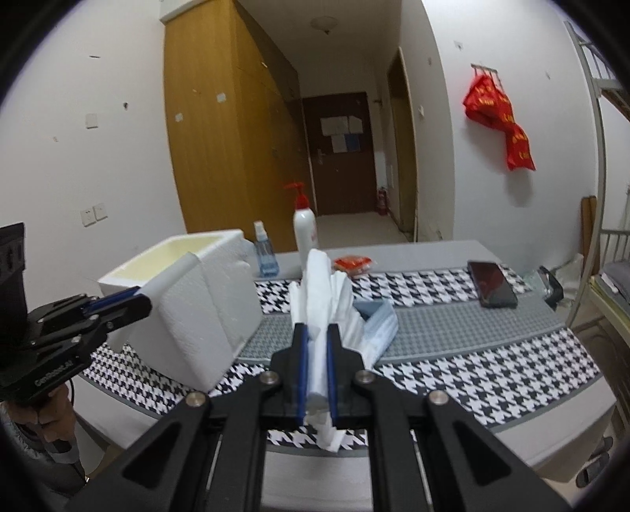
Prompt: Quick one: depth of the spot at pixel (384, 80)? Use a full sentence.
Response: In camera coordinates, the spot at pixel (384, 80) has a depth of 7.6 feet.

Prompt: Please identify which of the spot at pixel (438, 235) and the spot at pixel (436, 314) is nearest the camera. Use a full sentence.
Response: Of the spot at pixel (438, 235) and the spot at pixel (436, 314), the one in front from the camera's view is the spot at pixel (436, 314).

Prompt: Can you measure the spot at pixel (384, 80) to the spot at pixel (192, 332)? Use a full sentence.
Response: The spot at pixel (192, 332) lies at a distance from the spot at pixel (384, 80) of about 11.1 feet.

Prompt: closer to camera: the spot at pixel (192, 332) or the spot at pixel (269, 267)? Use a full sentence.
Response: Between the spot at pixel (269, 267) and the spot at pixel (192, 332), the nearer to the camera turns out to be the spot at pixel (192, 332).

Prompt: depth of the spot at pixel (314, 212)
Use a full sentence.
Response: Judging by eye, the spot at pixel (314, 212) is 12.9 feet from the camera.

